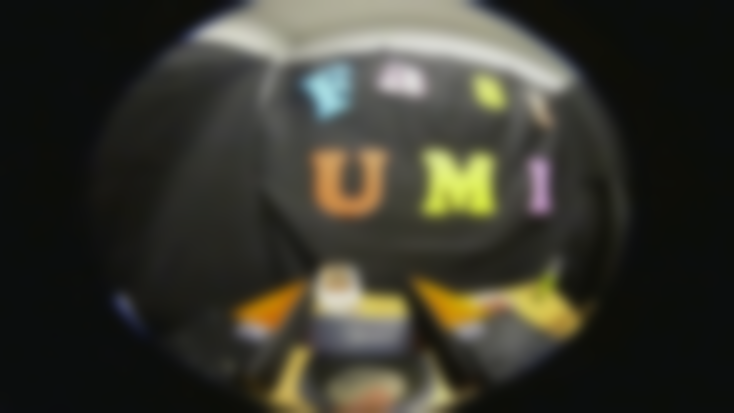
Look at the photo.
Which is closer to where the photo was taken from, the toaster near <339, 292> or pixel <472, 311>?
The nearer one is pixel <472, 311>.
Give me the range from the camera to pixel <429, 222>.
Close to 73.6 cm.
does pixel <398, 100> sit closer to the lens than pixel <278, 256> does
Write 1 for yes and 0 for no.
1
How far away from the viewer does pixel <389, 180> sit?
Looks like 73.0 cm.
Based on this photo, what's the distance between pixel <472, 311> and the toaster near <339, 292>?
The distance is about 43.5 cm.
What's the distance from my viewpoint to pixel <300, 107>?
Pixel <300, 107> sits about 70.5 cm away.
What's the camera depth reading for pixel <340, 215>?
Its depth is about 75.2 cm.
